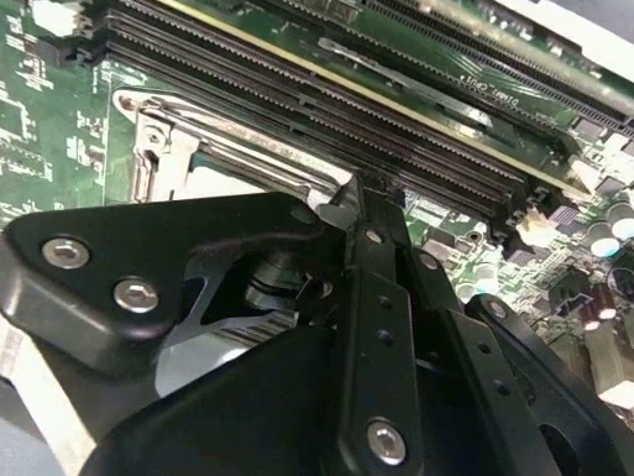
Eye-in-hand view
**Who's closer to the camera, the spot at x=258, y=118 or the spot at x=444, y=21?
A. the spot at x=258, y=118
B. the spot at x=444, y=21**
B

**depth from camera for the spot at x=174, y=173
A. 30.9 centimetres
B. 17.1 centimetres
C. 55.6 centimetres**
B

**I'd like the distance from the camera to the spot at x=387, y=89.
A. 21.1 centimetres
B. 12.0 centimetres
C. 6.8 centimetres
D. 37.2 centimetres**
B

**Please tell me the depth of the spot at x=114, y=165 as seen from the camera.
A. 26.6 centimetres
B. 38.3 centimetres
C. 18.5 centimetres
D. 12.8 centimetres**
C

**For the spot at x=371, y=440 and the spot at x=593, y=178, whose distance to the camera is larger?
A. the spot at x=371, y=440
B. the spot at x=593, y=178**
B

